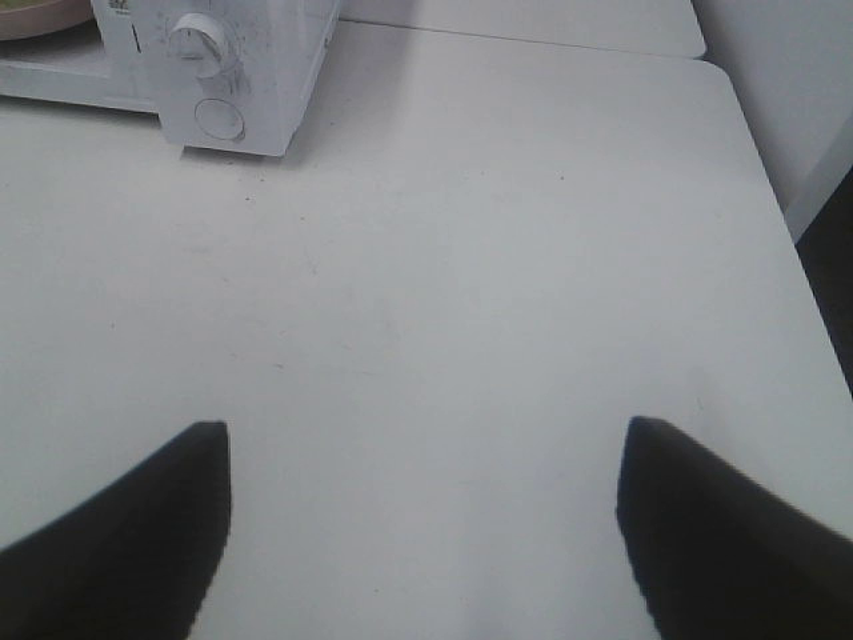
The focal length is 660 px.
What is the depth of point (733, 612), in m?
0.084
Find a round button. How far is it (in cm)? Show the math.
Location: (217, 116)
Endpoints: (196, 119), (243, 119)
Size in pixels = 243 - 196 = 47 px
Real size ≈ 3.5 cm
Distance from the camera = focal length · real size / size in pixels = 660 · 3.5 / 47 = 49.1 cm
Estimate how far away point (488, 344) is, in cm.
42.7
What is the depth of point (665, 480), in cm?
10.2
